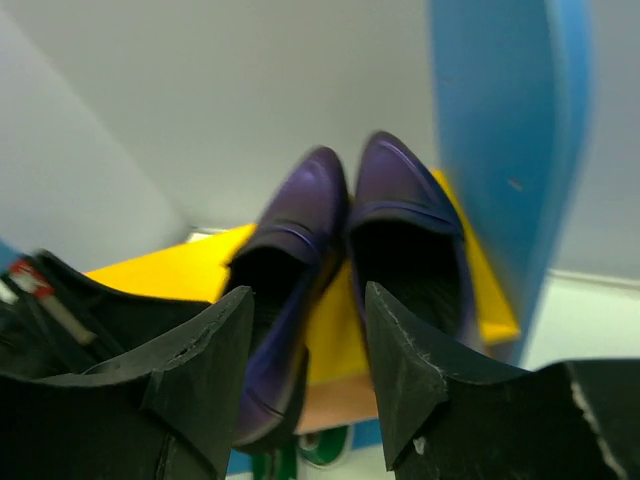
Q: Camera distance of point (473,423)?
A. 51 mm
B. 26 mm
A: A.
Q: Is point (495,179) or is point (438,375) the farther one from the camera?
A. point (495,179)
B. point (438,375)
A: A.
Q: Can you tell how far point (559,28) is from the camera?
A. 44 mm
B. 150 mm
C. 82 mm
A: B.
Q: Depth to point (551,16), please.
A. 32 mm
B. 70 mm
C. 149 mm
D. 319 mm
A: C.
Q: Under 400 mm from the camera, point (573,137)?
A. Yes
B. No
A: A.
